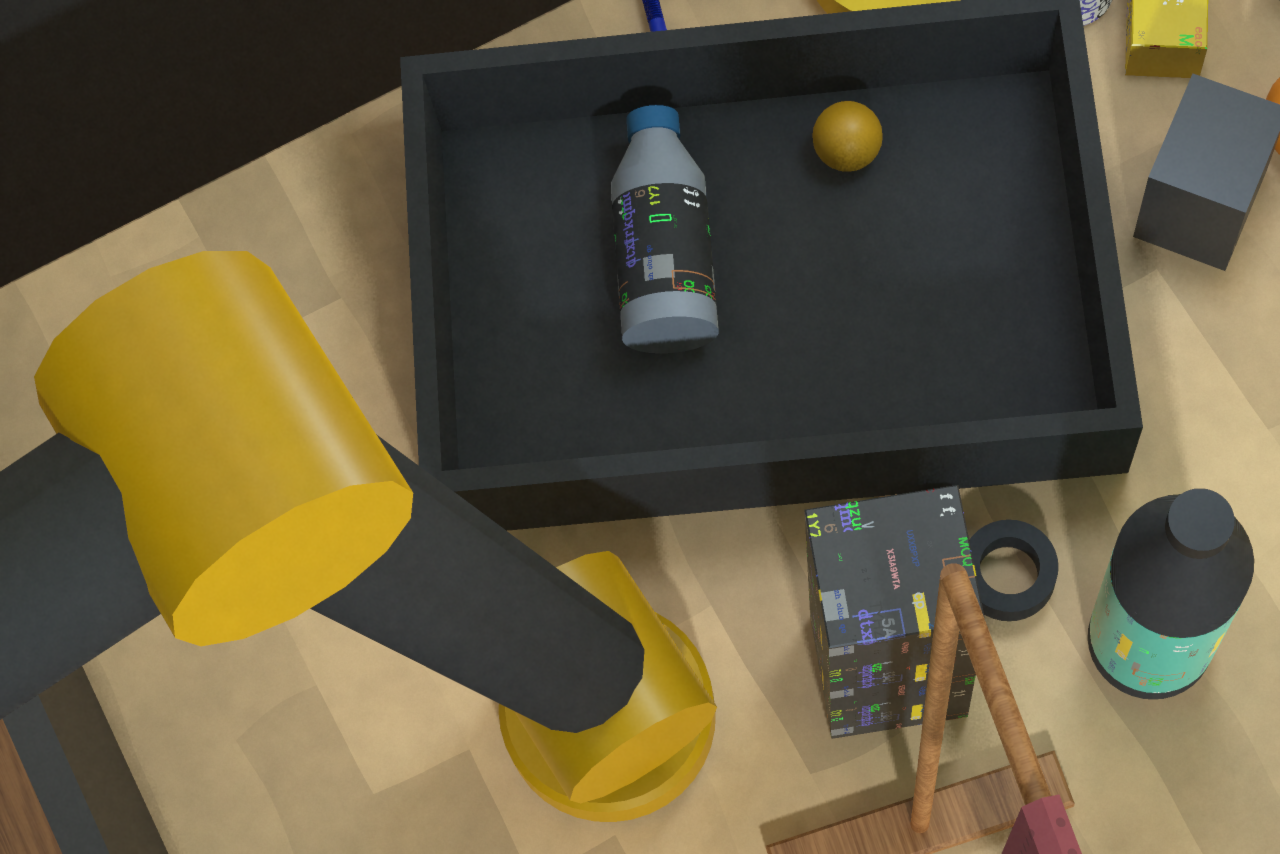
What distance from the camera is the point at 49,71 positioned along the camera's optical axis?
176.4 cm

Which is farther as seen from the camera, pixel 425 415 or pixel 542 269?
pixel 542 269

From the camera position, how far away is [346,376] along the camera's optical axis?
1.46m

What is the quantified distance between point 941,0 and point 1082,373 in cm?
23.7

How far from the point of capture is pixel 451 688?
4.560ft

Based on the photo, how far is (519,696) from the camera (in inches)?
44.59

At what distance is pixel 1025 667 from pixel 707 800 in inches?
7.27

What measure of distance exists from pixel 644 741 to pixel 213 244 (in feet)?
1.42

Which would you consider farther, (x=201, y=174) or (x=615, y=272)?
(x=201, y=174)

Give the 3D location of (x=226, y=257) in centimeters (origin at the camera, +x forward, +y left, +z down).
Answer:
(81.4, 13.2, -5.4)

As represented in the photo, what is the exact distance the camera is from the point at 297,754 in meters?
1.38

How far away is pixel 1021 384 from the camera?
1.42 metres

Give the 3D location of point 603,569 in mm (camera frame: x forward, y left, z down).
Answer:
(1279, 18, 71)

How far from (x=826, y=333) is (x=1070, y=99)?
0.19 metres

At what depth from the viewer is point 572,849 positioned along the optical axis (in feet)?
4.45

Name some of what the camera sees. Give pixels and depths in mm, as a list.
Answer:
- ball [847,136]: 1438 mm

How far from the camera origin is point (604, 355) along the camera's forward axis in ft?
4.74

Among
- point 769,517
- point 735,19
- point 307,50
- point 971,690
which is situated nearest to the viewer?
point 971,690
